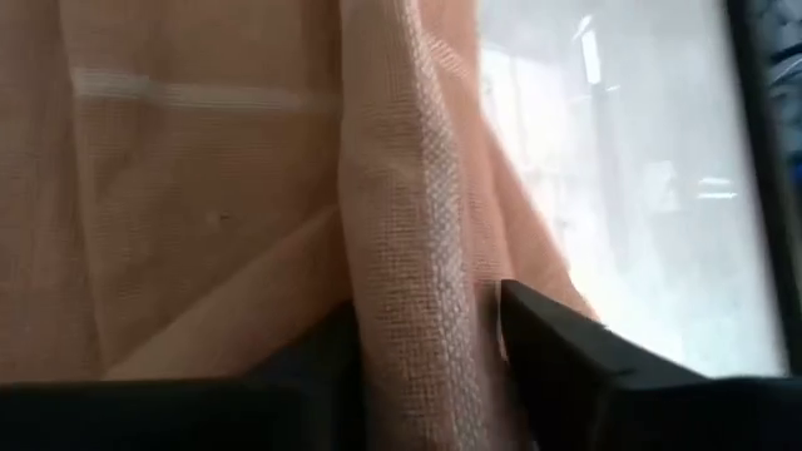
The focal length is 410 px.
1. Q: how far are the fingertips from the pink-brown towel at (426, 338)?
Approximately 3.5 centimetres
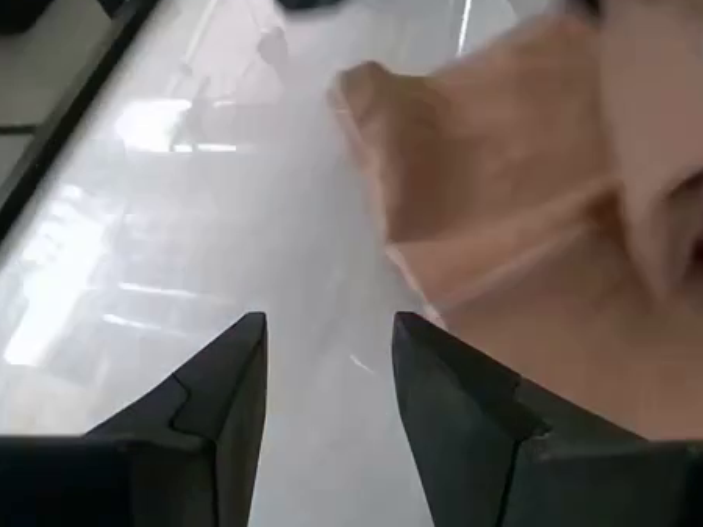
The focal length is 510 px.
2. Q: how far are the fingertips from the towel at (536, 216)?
Approximately 15.9 centimetres
